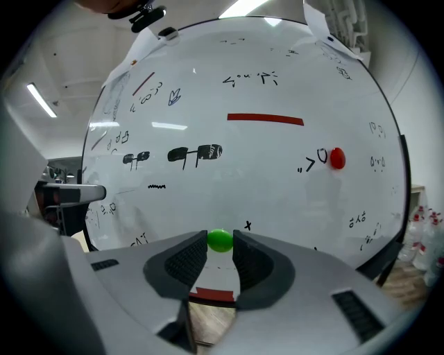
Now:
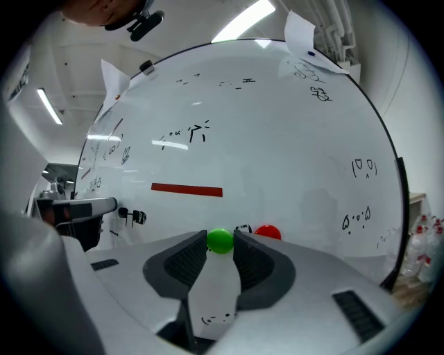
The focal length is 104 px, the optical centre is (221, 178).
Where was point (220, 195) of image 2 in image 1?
[302, 124]
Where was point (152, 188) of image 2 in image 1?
[229, 118]
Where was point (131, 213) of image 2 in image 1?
[194, 151]
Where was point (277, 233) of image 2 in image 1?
[342, 154]
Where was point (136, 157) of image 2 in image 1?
[194, 95]
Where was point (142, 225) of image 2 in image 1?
[215, 160]
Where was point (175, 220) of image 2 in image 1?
[264, 146]
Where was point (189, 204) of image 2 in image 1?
[277, 130]
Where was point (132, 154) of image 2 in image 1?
[187, 94]
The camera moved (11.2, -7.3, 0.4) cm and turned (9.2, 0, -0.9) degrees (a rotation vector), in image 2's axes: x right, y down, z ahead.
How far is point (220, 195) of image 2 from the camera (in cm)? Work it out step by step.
In image 1: (302, 124)
Lens distortion: too large to triangulate
Depth by eye ≈ 11.9 cm
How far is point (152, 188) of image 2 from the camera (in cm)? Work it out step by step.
In image 1: (229, 118)
Lens distortion: too large to triangulate
Depth by eye ≈ 13.7 cm
